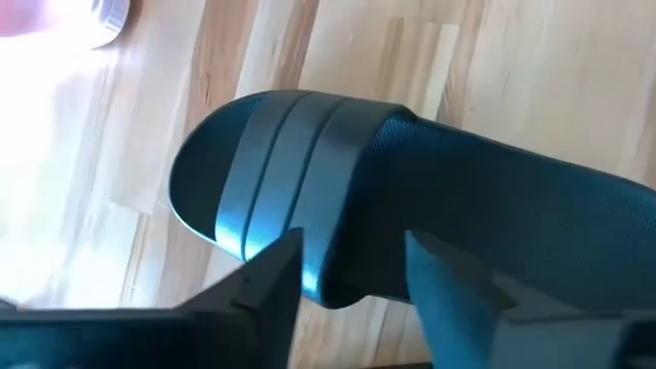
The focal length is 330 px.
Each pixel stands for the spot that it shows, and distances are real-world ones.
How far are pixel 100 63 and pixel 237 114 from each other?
0.532ft

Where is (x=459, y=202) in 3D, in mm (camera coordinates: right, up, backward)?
(59, -7, -150)

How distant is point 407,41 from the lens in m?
0.197

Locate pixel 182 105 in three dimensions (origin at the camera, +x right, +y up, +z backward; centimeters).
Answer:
(-10.6, 6.0, -23.9)

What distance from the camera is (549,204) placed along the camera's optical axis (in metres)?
0.145

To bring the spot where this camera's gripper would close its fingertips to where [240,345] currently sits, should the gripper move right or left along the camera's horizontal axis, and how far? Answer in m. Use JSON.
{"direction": "left", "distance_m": 0.023}

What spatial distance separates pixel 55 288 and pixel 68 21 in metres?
0.212

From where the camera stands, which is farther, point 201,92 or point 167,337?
point 201,92

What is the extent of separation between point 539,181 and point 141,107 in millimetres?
263

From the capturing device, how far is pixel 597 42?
6.68 inches

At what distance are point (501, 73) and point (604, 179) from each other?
0.076 metres

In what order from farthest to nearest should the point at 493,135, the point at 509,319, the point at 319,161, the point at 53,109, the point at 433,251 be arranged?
the point at 53,109 > the point at 493,135 > the point at 319,161 > the point at 433,251 > the point at 509,319

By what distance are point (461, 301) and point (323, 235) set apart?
7.3 cm

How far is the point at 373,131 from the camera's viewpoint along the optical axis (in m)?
0.138

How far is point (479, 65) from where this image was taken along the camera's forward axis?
185 millimetres

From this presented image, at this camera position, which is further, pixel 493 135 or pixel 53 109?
pixel 53 109

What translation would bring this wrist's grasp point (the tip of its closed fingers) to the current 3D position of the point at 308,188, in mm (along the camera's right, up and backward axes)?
(-20, 19, -33)

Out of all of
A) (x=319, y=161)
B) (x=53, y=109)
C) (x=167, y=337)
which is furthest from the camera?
(x=53, y=109)

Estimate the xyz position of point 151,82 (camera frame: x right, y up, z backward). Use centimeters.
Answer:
(-13.4, 7.9, -24.8)

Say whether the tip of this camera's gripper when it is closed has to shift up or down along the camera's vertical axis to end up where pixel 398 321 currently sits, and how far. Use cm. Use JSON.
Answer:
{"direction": "down", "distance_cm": 5.8}

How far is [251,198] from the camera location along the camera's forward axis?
6.07 inches

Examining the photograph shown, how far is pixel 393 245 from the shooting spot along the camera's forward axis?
5.83 inches

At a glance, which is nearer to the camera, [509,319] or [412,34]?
[509,319]

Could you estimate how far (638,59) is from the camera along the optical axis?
6.47 inches

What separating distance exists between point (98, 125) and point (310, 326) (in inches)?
8.80

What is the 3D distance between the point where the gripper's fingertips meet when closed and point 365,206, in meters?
0.038

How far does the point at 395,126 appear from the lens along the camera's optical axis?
143 mm
